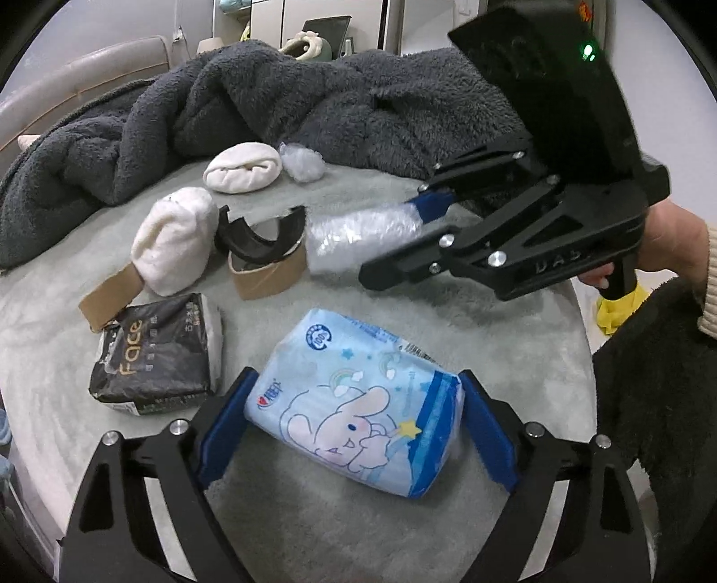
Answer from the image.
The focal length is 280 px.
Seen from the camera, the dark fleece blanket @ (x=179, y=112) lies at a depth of 24 centimeters.
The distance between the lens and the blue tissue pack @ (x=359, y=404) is 9 centimeters.
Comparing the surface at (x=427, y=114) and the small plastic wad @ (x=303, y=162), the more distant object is the small plastic wad @ (x=303, y=162).
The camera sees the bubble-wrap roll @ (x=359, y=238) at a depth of 13 centimeters.
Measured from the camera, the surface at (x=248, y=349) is 12 centimeters away.
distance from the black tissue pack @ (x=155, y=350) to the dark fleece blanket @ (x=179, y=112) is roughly 32 centimeters
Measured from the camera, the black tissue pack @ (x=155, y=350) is 10 centimeters away.
